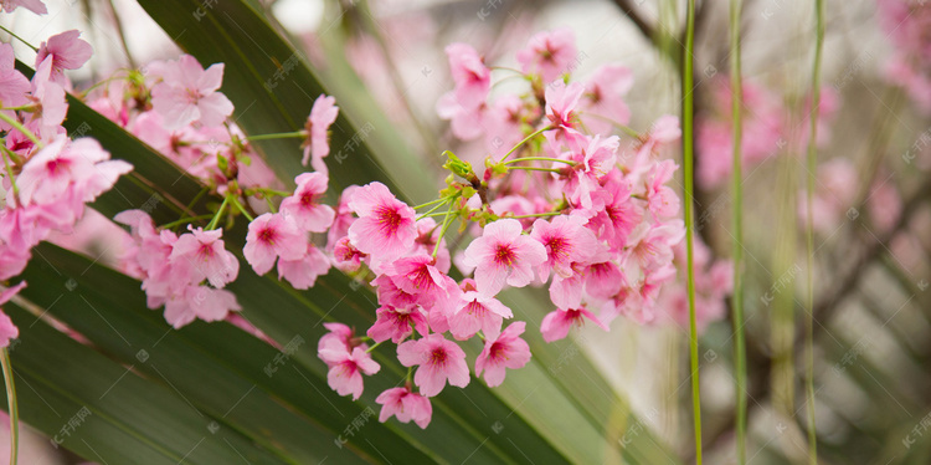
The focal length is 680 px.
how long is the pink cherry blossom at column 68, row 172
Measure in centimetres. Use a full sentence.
Lengthwise, the pink cherry blossom at column 68, row 172 comes in at around 4 centimetres.
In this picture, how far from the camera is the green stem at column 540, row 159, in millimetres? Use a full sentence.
In this image, the depth of the green stem at column 540, row 159 is roughly 284 millimetres.
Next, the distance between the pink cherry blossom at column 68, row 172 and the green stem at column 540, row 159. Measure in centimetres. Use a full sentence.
Between the pink cherry blossom at column 68, row 172 and the green stem at column 540, row 159, the distance is 17 centimetres.
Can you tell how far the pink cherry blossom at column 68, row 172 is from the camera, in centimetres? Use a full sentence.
Along the camera's viewing axis, the pink cherry blossom at column 68, row 172 is 21 centimetres out.
